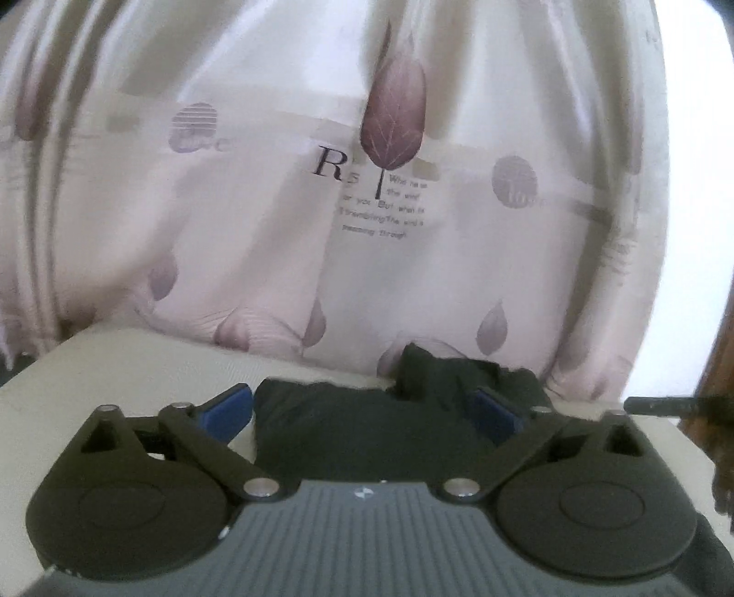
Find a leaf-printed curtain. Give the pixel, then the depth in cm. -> (320,207), 43.3 cm
